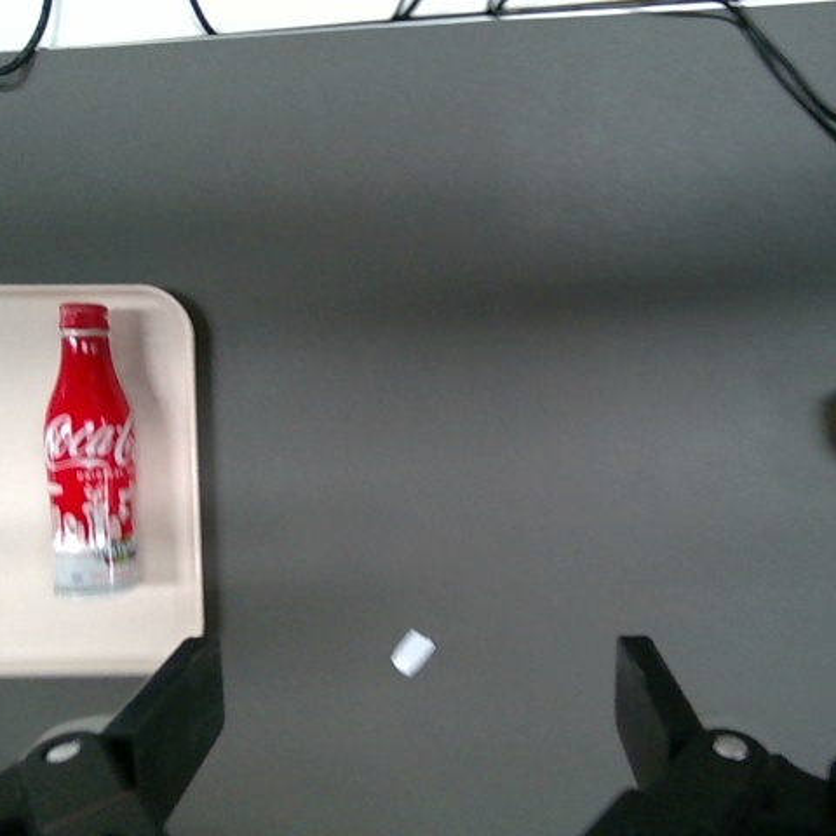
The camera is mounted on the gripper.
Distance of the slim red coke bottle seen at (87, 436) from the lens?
423 millimetres
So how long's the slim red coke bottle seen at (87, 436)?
188 millimetres
